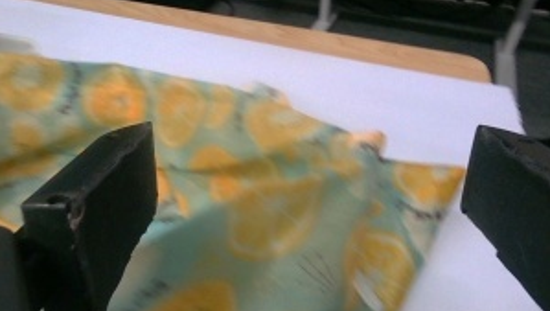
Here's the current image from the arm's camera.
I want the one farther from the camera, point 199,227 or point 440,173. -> point 440,173
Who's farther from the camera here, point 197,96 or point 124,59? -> point 124,59
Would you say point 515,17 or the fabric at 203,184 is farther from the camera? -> point 515,17
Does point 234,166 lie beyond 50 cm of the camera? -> no
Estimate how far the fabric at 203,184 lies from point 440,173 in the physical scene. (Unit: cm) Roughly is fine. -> 15
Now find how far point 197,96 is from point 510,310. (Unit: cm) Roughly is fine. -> 22
